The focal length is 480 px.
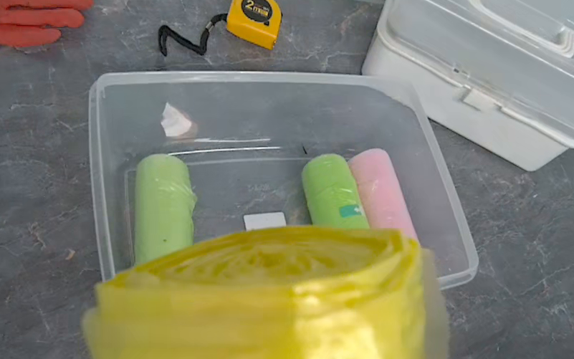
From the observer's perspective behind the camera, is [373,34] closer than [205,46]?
No

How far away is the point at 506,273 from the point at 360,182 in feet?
0.654

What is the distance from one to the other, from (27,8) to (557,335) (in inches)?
24.62

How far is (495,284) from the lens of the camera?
0.507 meters

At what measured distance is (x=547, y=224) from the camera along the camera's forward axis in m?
0.573

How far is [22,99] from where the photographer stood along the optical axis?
45.4cm

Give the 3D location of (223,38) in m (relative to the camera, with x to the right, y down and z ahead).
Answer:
(-0.071, -0.146, 0.565)

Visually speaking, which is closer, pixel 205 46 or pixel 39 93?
pixel 39 93

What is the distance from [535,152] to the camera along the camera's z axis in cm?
57.3

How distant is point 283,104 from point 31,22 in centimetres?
25.4

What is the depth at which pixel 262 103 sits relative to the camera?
1.488 ft

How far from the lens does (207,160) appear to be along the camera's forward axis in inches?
18.83

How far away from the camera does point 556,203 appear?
1.948 ft

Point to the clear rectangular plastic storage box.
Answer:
(252,83)

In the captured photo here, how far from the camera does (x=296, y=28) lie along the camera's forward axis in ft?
1.997

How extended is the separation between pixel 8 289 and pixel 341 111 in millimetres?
331

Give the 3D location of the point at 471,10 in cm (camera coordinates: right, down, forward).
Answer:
(18.6, -15.7, 50.5)
